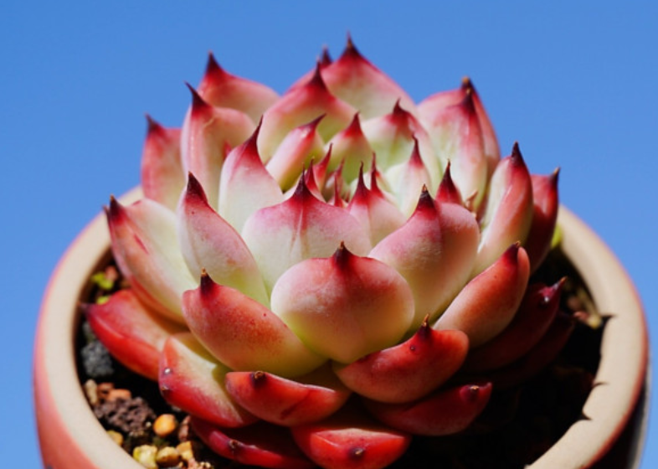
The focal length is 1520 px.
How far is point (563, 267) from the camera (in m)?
0.270
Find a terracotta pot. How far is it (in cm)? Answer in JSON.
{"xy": [574, 450], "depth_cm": 22.5}
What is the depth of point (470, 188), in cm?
23.5
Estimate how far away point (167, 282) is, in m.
0.228
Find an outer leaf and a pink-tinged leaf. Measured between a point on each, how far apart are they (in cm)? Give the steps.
Outer leaf: at (408, 367), depth ≈ 21.3 cm
Pink-tinged leaf: at (343, 305), depth ≈ 21.2 cm
Gap across the image ≈ 1.3 cm
Depth gap = 21.3 - 21.2 = 0.1 cm
Straight-line distance = √(gap across the image² + depth gap²) = √(1.3² + 0.1²) = 1.3 cm
